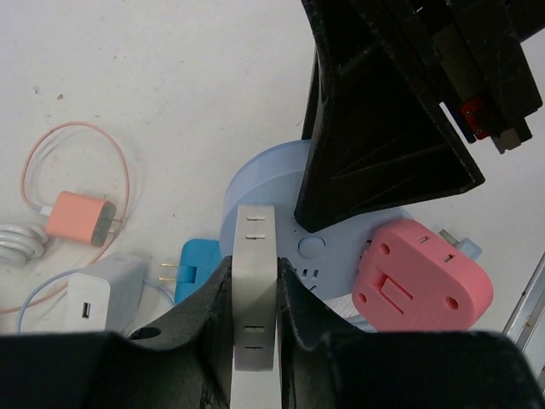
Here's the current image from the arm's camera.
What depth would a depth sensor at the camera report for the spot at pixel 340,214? Approximately 15.3 centimetres.
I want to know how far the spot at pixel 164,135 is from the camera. Approximately 34.0 centimetres.
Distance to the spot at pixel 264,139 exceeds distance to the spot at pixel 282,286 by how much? Approximately 23.6 centimetres.
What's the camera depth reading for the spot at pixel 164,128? Approximately 34.2 centimetres.
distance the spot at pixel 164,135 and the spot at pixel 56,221 Approximately 12.7 centimetres.
